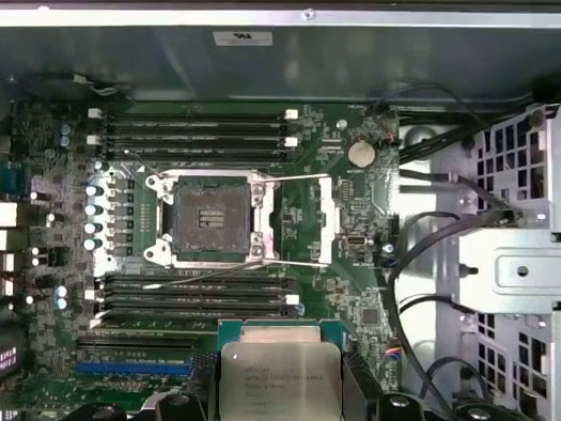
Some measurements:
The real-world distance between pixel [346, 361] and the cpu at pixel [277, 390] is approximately 2.7 centimetres.
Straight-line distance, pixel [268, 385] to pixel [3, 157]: 27.8 centimetres.
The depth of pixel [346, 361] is 14.6 centimetres.
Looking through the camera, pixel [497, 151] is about 31.0 centimetres away.
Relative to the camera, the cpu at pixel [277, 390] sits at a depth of 15.1 centimetres.
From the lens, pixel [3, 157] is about 30.7 centimetres away.
